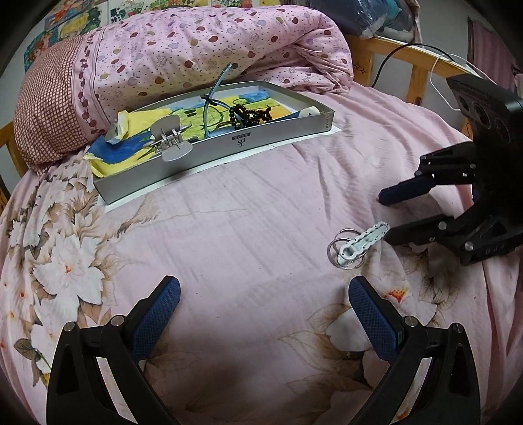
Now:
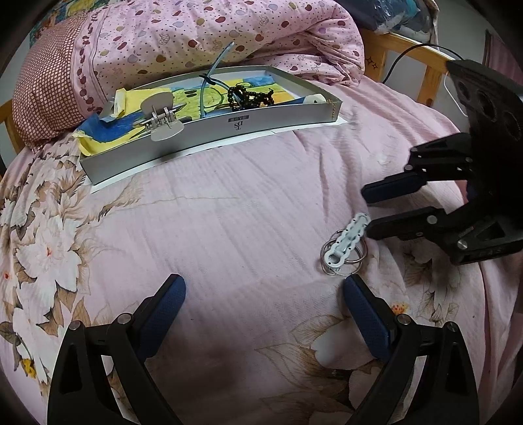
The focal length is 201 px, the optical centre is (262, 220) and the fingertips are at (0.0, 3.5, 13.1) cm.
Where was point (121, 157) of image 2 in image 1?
[133, 177]
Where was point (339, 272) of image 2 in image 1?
[345, 266]
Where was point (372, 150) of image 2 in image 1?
[365, 154]
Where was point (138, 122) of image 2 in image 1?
[149, 143]
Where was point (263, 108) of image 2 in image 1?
[263, 125]
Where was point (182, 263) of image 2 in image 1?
[204, 270]
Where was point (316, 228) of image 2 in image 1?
[320, 230]
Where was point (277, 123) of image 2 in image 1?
[276, 137]
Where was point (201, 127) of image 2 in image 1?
[207, 146]
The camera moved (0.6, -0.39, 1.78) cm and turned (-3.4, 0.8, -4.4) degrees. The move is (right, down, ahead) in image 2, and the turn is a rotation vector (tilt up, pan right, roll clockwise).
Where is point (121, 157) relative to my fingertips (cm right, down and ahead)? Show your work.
In image 1: (133, 177)
Lens distortion: too large to triangulate
Depth ≈ 16.2 cm
Right of the camera ≈ -14.5 cm
Down from the camera ≈ -6.5 cm
Offset = (right, down, depth) - fingertips = (-14.5, -6.5, 16.2) - (0.0, 3.5, 13.1) = (-14.5, -10.0, 3.1) cm
Would the fingertips close on that exact spot? no
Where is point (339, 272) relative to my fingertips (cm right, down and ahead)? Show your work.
In image 1: (345, 266)
Lens distortion: small
Corrected for the turn = (345, 266) rotated by (3.4, -0.8, 4.4) degrees = (337, 259)
Parallax in y = 259 - 272 = -13 px
Pixels from centre = 259 - 220 = 39 px
Depth = (focal length · move down - pixels from centre · move ahead) / parallax = (201 · (-0.39) - 39 · 1.78) / (-13) = (-78.39 - 69.42) / (-13) = -147.81 / (-13) = 11.4 cm
Right of the camera ≈ 4.7 cm
Down from the camera ≈ 3.2 cm
Offset = (right, down, depth) - fingertips = (4.7, 3.2, 11.4) - (0.0, 3.5, 13.1) = (4.7, -0.3, -1.7) cm
Would the fingertips close on that exact spot? maybe
